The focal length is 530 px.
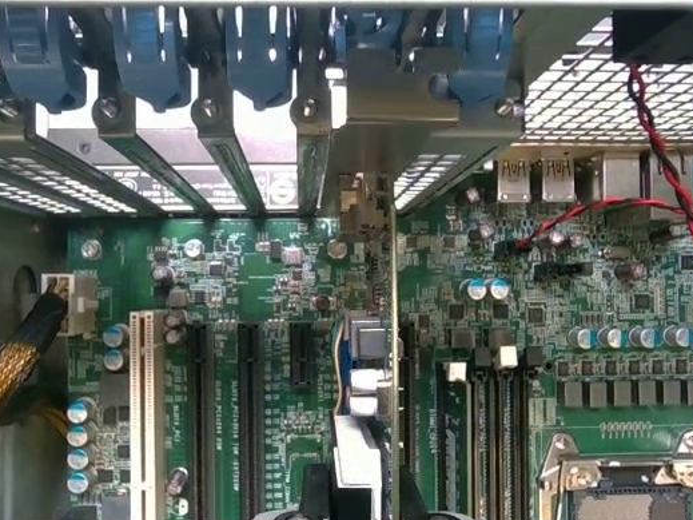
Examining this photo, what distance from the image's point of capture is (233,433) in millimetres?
210

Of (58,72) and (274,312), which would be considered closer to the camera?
(58,72)

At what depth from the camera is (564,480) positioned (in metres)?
0.217

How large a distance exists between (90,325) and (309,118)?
142 millimetres

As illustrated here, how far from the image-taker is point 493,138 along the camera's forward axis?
0.379 feet

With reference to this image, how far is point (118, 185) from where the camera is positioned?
0.158 metres

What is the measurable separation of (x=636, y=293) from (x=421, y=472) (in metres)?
0.119

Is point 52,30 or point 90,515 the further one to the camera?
point 90,515

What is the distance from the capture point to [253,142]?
0.385 feet

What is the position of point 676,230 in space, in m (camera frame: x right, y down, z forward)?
(0.133, -0.012, 0.218)

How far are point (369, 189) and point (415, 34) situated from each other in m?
0.045

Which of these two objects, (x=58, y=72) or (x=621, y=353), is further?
(x=621, y=353)

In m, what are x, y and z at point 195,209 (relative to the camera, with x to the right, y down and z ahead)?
(-0.059, -0.020, 0.203)

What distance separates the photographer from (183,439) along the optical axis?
20.8 centimetres

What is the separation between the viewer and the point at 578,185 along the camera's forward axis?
0.220 meters

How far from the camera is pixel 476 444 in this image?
0.710 ft

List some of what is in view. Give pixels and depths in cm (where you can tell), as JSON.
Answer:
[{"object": "gpu", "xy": [367, 360]}, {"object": "motherboard", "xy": [253, 265], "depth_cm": 21.6}, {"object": "thin card", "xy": [358, 471]}]

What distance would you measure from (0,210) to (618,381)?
0.244 metres
